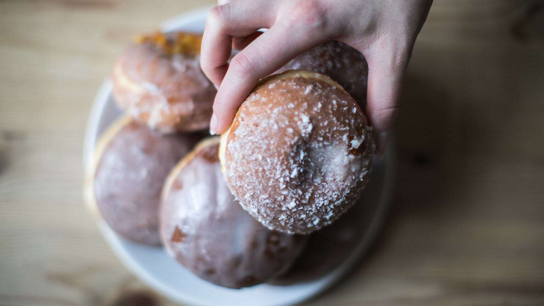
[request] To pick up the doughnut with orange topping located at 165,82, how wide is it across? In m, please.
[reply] 0.076
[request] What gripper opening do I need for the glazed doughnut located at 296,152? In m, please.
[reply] 0.085
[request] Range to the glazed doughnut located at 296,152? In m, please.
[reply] 0.284
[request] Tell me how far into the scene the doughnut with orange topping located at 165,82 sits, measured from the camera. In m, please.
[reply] 0.370
